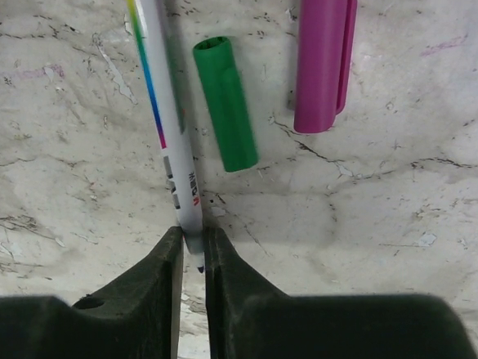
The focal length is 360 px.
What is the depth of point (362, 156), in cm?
11.8
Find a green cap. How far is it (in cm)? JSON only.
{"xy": [212, 51], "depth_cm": 9.5}
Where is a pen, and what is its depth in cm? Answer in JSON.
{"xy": [176, 136], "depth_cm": 11.1}
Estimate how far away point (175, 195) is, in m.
0.126
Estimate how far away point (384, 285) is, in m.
0.160
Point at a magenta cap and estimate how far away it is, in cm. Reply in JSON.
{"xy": [325, 87], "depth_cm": 9.4}
